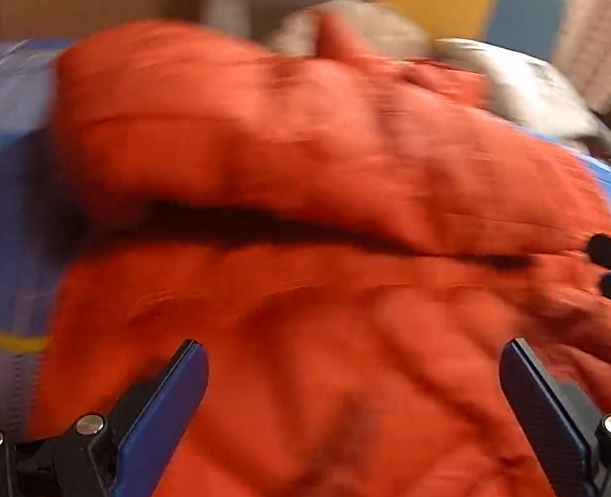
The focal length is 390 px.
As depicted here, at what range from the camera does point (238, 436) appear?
0.115 metres

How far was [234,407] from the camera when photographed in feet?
0.399

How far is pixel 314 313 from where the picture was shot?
0.503 feet

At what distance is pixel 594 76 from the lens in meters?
1.261

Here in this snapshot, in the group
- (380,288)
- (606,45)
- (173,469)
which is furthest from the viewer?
(606,45)

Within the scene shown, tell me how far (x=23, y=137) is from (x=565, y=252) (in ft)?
1.292

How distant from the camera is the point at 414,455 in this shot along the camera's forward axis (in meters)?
0.125

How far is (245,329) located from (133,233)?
6.5 cm

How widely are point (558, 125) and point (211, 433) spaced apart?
1025 millimetres

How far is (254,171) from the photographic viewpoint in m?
0.155

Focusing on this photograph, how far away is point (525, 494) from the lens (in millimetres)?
119

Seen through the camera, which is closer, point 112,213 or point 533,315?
point 112,213

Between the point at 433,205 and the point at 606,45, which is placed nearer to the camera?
the point at 433,205

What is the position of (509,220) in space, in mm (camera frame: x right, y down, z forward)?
(112, -15, 198)

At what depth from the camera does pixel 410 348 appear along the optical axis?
153mm

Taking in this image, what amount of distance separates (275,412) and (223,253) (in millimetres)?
69

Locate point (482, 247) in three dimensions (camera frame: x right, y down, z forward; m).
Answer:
(0.096, 0.000, 0.201)

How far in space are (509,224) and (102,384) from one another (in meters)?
0.207

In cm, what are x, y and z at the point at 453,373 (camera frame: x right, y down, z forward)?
(6.0, 5.2, 14.9)

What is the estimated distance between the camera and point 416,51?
86.1 cm

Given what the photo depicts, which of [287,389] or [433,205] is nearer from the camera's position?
[287,389]

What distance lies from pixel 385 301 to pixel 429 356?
3.0 centimetres

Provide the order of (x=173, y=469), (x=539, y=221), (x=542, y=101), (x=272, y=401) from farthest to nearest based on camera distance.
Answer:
1. (x=542, y=101)
2. (x=539, y=221)
3. (x=272, y=401)
4. (x=173, y=469)
